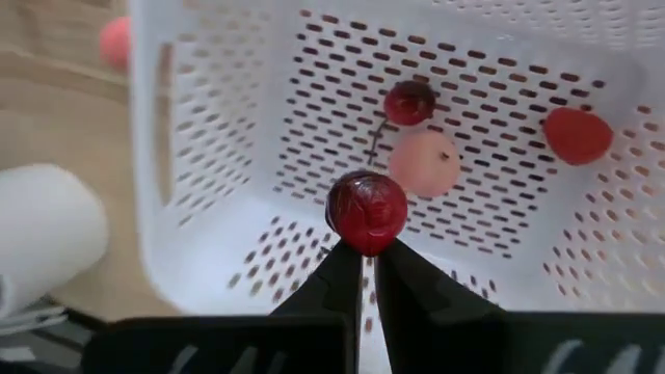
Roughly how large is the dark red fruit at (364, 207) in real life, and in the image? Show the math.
Physical size: about 2.4 cm
Opposite edges: (334, 183), (398, 234)
Size in pixels = sqrt((398 - 334)^2 + (234 - 183)^2) = 82 px
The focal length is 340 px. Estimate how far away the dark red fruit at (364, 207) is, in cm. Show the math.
Distance from the camera = focal length * physical size / size in pixels = 340 * 2.4 / 82 = 10.0 cm
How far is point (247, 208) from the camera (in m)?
0.199
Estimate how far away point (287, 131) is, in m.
0.192
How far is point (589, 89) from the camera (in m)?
0.154
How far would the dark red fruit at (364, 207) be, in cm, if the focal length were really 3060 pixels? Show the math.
Distance from the camera = focal length * physical size / size in pixels = 3060 * 2.4 / 82 = 89.6 cm
